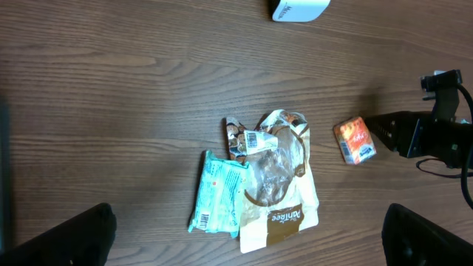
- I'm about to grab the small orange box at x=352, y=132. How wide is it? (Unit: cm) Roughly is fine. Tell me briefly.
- About 6cm across.
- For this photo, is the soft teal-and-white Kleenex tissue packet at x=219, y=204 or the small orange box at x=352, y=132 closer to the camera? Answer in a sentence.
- The nearer one is the soft teal-and-white Kleenex tissue packet.
